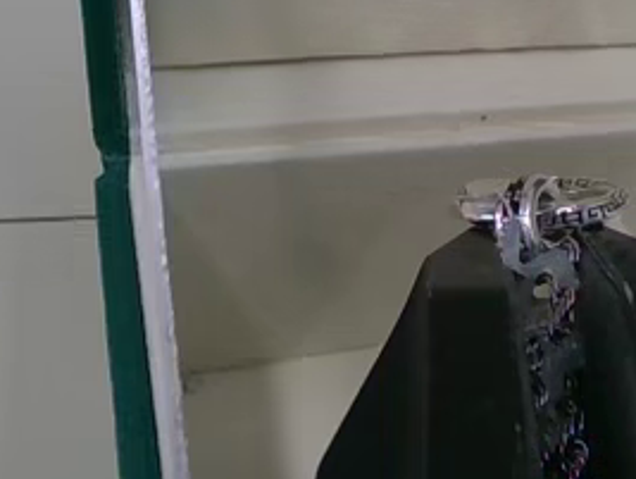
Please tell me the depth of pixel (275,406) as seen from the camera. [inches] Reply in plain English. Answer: The distance from the camera to pixel (275,406) comes out to 6.5 inches.
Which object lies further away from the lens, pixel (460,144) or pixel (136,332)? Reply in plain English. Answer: In terms of distance to the camera, between pixel (460,144) and pixel (136,332) the larger belongs to pixel (460,144).
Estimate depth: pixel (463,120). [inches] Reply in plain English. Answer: The z-distance from the camera to pixel (463,120) is 5.6 inches.
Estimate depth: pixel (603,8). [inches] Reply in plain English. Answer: Judging by eye, pixel (603,8) is 6.0 inches from the camera.
